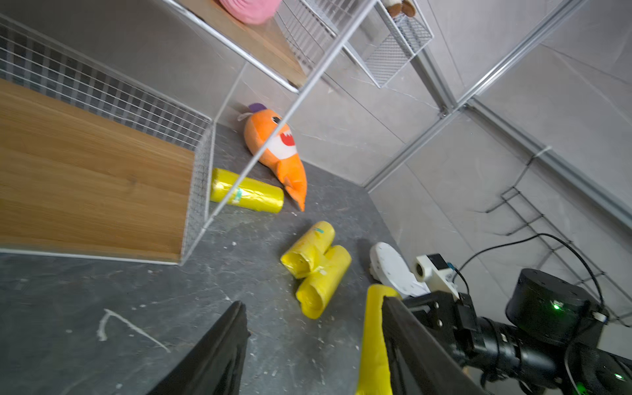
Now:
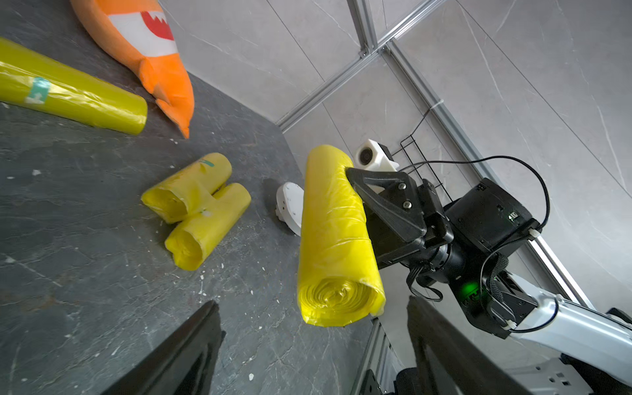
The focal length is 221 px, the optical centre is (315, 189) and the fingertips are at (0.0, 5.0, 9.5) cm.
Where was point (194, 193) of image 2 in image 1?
[314, 255]
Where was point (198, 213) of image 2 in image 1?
[317, 271]
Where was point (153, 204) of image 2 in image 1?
[287, 263]
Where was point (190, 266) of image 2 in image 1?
[312, 315]
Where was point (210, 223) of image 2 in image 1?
[326, 280]
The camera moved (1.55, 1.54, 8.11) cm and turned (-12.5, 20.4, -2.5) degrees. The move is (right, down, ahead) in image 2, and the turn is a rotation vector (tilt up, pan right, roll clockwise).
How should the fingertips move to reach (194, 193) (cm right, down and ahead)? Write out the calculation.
Match in image 1: (314, 255)
Lens distortion: small
Corrected for the turn = (314, 255) rotated by (12.5, -20.4, 2.5) degrees = (231, 205)
Disparity in x = 231 − 194 = 37 px
Pixels from centre = 231 − 315 = -84 px
Depth = (focal length × move right − pixels from centre × move ahead) / disparity = (221 × 1.55 − (-84) × 8.11) / 37 = (342.55 − (-681.24)) / 37 = 1023.79 / 37 = 27.7 cm
Right of the camera = (x − centre x) × depth / focal length = (194 − 315) × 27.7 / 221 = -15.2 cm
Down from the camera = (y − centre y) × depth / focal length = (193 − 189) × 27.7 / 221 = 0.5 cm
Offset = (right, down, depth) − fingertips = (-15.2, 0.5, 27.7) − (0.0, 5.0, 9.5) = (-15.2, -4.5, 18.2) cm
Between the fingers? no
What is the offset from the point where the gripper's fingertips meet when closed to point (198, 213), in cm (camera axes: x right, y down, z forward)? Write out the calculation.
Match in image 1: (317, 271)
Lens distortion: small
Corrected for the turn = (317, 271) rotated by (12.5, -20.4, 2.5) degrees = (234, 221)
Disparity in x = 234 − 198 = 36 px
Pixels from centre = 234 − 315 = -81 px
Depth = (focal length × move right − pixels from centre × move ahead) / disparity = (221 × 1.55 − (-81) × 8.11) / 36 = (342.55 − (-656.91)) / 36 = 999.46 / 36 = 27.8 cm
Right of the camera = (x − centre x) × depth / focal length = (198 − 315) × 27.8 / 221 = -14.7 cm
Down from the camera = (y − centre y) × depth / focal length = (213 − 189) × 27.8 / 221 = 3.0 cm
Offset = (right, down, depth) − fingertips = (-14.7, 3.0, 27.8) − (0.0, 5.0, 9.5) = (-14.7, -2.0, 18.3) cm
Between the fingers? no
